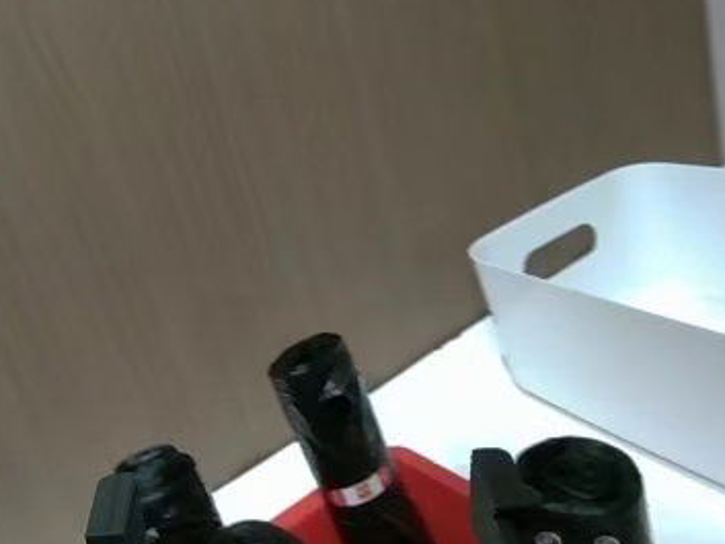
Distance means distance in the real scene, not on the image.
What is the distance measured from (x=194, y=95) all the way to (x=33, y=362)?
208 millimetres

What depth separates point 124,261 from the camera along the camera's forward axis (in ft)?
1.755

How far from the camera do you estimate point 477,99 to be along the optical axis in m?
0.698

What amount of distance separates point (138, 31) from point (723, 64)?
2.092 ft

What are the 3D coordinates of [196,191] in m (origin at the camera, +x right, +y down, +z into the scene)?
(-0.117, -0.056, 0.557)

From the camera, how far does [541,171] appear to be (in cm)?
76.0

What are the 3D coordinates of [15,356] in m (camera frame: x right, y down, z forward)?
(-0.222, 0.055, 0.502)

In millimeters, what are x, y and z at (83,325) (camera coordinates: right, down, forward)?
(-186, 36, 526)

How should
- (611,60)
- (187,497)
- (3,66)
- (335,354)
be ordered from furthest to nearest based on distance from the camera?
(611,60), (3,66), (335,354), (187,497)

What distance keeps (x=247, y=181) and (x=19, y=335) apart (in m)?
0.190

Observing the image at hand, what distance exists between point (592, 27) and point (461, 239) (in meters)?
0.241

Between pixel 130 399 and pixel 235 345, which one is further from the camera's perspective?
pixel 235 345

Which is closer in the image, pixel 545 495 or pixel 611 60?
pixel 545 495

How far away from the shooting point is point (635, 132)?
83.0 centimetres

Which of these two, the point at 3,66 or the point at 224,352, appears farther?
the point at 224,352

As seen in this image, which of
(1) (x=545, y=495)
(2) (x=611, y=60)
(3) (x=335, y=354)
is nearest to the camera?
(1) (x=545, y=495)

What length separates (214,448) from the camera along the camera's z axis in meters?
0.605

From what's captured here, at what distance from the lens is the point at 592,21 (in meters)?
0.763

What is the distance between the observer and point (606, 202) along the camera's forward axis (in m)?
0.675

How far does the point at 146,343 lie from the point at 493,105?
1.186 feet

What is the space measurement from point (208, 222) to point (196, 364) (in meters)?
0.104

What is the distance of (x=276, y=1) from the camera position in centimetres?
56.7

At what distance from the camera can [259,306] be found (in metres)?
0.607
